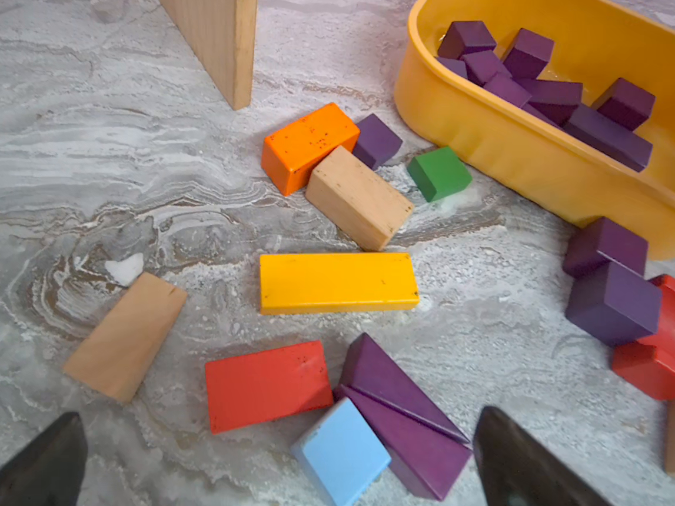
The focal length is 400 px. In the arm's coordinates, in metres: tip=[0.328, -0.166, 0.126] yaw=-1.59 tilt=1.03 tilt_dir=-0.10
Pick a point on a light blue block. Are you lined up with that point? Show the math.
Light blue block: at (338, 452)
Going straight down, the gripper lands at: (250, 446)
Offset right in the image ≈ 0.036 m
Offset up in the image ≈ -0.002 m
Image right, in the arm's axes = (cos(yaw), sin(yaw)) = (cos(-1.59), sin(-1.59)) = (-0.019, -1.000)
Image up, in the arm's axes = (-sin(yaw), cos(yaw)) = (1.000, -0.019)
Move = offset right × image right + offset up × image up = 0.036 × (-0.019, -1.000) + (-0.002) × (1.000, -0.019) = (-0.003, -0.036) m
Goal = tip + move = (0.328, -0.166) + (-0.003, -0.036) = (0.325, -0.202) m
Distance to move = √((-0.003)² + (-0.036)²) = 0.036 m
Lined up (within 0.02 m)? 0.036 ≥ 0.02, so no
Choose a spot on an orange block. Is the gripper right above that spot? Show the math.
Orange block: at (309, 143)
Going straight down, the gripper lands at: (250, 446)
Offset right in the image ≈ 0.029 m
Offset up in the image ≈ 0.156 m
Image right, in the arm's axes = (cos(yaw), sin(yaw)) = (cos(-1.59), sin(-1.59)) = (-0.019, -1.000)
Image up, in the arm's axes = (-sin(yaw), cos(yaw)) = (1.000, -0.019)
Move = offset right × image right + offset up × image up = 0.029 × (-0.019, -1.000) + 0.156 × (1.000, -0.019) = (0.155, -0.032) m
Goal = tip + move = (0.328, -0.166) + (0.155, -0.032) = (0.483, -0.198) m
Distance to move = √(0.155² + (-0.032)²) = 0.158 m
Lined up (within 0.02 m)? 0.158 ≥ 0.02, so no
